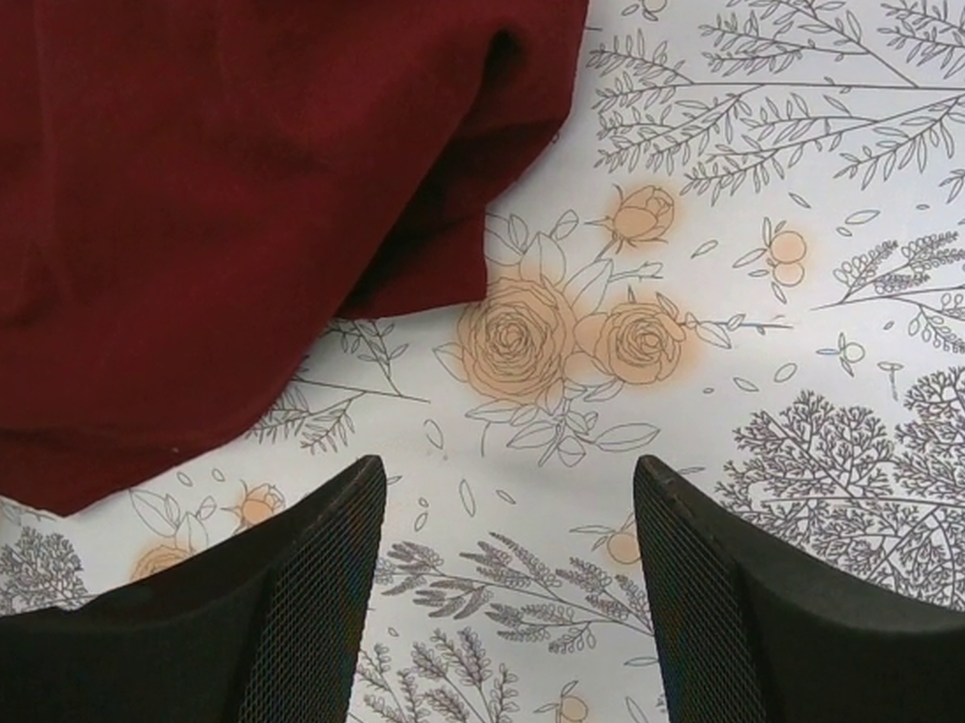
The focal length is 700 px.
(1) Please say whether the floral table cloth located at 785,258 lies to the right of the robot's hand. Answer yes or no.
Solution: yes
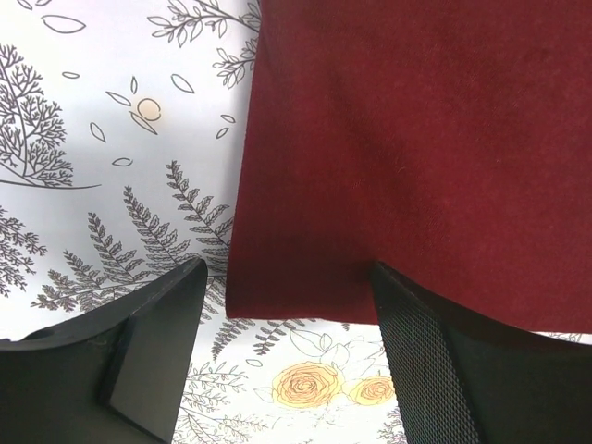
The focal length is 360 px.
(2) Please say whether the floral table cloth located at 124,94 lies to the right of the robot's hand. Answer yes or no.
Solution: no
